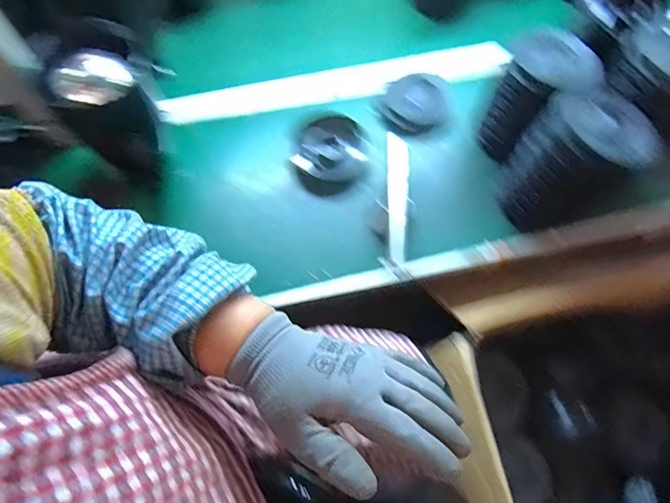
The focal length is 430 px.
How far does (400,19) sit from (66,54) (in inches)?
25.20

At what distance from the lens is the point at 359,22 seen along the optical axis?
89.9 centimetres

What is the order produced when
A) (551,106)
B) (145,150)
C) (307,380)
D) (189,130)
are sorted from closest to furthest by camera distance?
(307,380)
(551,106)
(145,150)
(189,130)

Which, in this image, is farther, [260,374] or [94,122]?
[94,122]

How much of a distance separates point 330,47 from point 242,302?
0.794 metres

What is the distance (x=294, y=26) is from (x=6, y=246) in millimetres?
796

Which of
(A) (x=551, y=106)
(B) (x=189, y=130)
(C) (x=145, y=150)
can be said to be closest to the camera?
(A) (x=551, y=106)

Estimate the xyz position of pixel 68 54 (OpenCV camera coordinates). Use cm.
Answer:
(-32.4, -24.0, 51.7)

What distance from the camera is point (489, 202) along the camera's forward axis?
2.240 ft

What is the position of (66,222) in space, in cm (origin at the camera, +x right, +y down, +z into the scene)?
(-18.7, -2.1, 29.7)

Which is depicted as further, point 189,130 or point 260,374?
point 189,130

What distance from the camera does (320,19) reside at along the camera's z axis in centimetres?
89.7

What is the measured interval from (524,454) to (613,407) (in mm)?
176

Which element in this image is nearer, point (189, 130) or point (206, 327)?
point (206, 327)

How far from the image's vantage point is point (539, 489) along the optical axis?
0.628 m

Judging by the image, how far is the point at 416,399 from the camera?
29.2cm

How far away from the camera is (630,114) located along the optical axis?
53.9 cm

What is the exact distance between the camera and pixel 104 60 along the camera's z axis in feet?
1.674

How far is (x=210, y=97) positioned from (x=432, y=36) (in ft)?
1.601

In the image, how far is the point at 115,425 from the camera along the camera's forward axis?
22.7 cm

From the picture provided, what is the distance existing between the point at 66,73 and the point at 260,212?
0.952 feet

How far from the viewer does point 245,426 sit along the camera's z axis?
0.413 m

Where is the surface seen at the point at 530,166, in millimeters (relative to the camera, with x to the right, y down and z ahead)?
(276, -121, 602)
